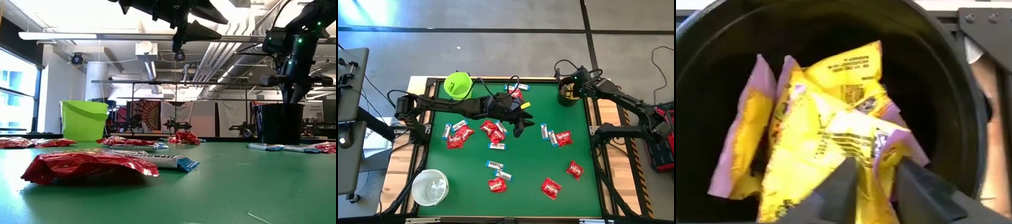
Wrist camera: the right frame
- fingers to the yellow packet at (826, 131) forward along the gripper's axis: 1.6 cm.
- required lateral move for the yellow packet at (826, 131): Left.
